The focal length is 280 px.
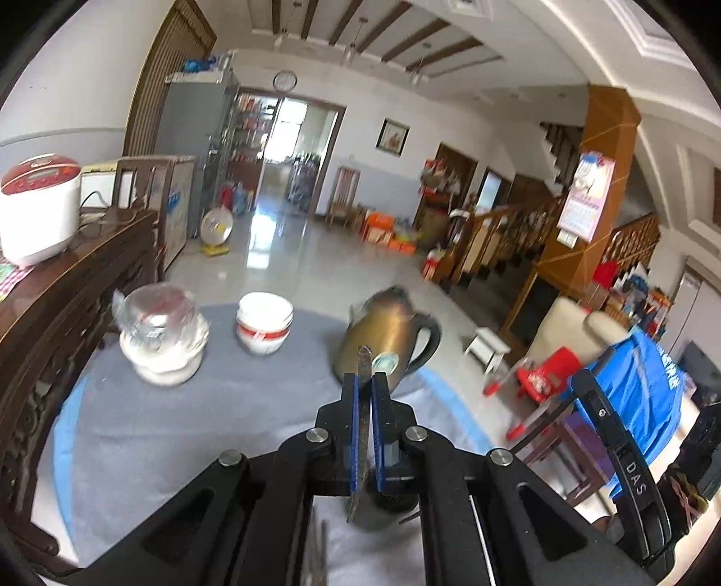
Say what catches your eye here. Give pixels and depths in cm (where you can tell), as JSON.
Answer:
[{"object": "gold jug", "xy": [388, 338], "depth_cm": 52.1}, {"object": "thin metal utensil", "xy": [363, 361]}, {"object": "rice cooker", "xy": [36, 208]}, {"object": "dark wooden sideboard", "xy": [68, 289]}, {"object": "grey-blue tablecloth", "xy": [189, 419], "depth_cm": 38.4}, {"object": "dark round container", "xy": [383, 512], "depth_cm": 27.6}]

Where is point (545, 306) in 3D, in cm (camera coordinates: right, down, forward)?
(153.0, -3.0, 191.1)

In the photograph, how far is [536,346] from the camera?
164.6 centimetres

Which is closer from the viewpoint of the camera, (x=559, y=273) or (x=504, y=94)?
(x=559, y=273)

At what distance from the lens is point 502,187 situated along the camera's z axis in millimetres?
4885

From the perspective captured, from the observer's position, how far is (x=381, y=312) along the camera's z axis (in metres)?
0.517

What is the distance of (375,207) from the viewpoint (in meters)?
4.543

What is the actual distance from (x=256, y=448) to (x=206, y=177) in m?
2.957

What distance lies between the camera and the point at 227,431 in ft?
1.305

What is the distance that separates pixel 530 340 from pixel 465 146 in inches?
159.36

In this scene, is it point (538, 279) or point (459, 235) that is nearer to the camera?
point (538, 279)

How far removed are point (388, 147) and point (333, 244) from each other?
2113mm

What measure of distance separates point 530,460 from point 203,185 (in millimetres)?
3414

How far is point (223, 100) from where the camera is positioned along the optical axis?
6.015 feet

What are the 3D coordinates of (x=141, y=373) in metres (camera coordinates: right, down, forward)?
(-0.406, 0.119, 0.388)

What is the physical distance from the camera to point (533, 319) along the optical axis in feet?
6.651

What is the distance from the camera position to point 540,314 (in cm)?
195.8

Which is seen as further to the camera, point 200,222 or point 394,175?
point 394,175
